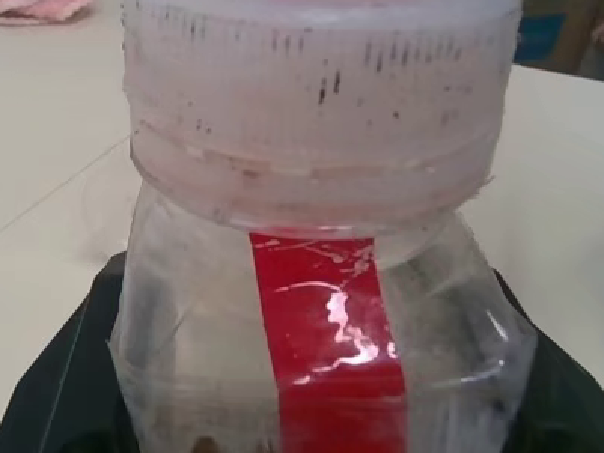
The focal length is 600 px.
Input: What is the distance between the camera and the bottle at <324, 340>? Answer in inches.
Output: I'd say 2.3 inches.
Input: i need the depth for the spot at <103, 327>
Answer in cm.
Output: Approximately 6.7 centimetres.
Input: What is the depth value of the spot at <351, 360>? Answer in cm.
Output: The spot at <351, 360> sits about 5.9 centimetres away.
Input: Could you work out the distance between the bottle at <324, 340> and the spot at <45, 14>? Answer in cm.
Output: Around 68.8 centimetres.
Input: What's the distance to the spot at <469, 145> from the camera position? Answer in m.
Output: It's 0.062 metres away.
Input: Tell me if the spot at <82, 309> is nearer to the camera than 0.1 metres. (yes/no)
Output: Yes
